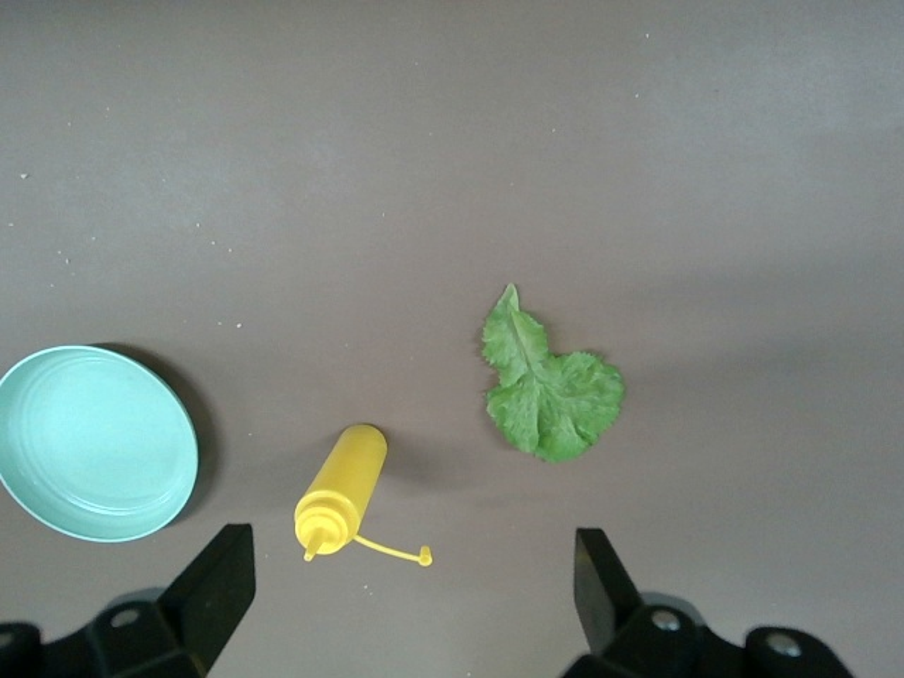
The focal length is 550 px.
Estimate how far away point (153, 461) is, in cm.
53.1
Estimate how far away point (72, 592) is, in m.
0.574
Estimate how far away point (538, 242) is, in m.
0.481
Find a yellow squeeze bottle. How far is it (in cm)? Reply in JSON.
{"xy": [343, 488], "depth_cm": 40.4}
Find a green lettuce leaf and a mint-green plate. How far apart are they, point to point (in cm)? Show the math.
Green lettuce leaf: at (551, 397), depth ≈ 50.1 cm
Mint-green plate: at (92, 441), depth ≈ 52.8 cm
Difference in the image plane ≈ 44.5 cm
Depth difference = 52.8 − 50.1 = 2.7 cm
Distance = √(difference in the image plane² + depth difference²) = √(44.5² + 2.7²) = 44.6 cm
